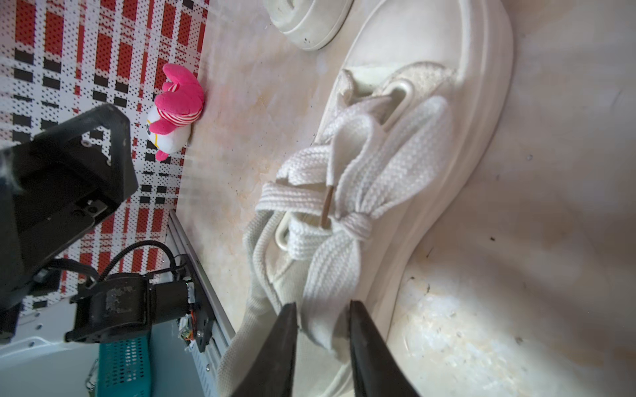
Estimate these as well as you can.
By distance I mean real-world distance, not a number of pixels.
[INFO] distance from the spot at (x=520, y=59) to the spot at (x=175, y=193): 75 cm
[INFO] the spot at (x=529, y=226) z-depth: 10 cm
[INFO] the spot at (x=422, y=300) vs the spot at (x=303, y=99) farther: The spot at (x=303, y=99)
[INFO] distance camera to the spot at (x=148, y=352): 69 cm
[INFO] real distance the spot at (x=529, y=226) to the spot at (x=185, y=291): 48 cm
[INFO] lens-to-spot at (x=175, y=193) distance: 65 cm
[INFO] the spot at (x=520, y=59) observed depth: 11 cm
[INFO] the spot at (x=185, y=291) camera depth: 40 cm
